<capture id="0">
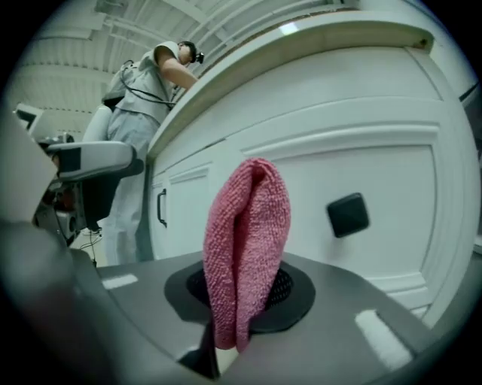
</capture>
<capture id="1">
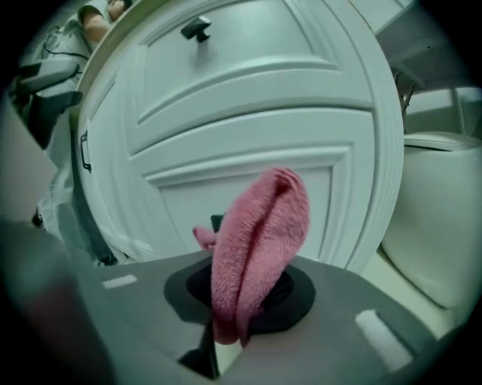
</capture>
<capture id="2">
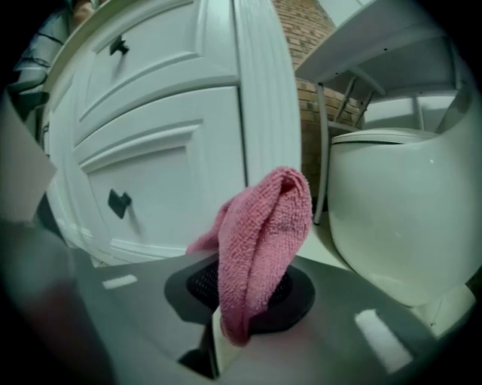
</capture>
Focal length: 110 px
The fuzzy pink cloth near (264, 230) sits 6.6 cm from the camera.
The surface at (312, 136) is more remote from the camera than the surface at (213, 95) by 44.6 cm.
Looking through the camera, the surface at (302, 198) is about 6.4 cm away.
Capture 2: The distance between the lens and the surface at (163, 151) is 9.1 cm.
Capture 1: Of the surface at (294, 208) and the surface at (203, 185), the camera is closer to the surface at (294, 208).
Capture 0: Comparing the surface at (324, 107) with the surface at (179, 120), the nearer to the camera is the surface at (324, 107).
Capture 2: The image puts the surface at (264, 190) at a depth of 6.4 cm.
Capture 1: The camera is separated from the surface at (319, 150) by 7.8 cm.
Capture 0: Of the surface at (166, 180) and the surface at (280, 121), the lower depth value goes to the surface at (280, 121).
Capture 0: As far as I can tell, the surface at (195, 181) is 21.6 cm from the camera.
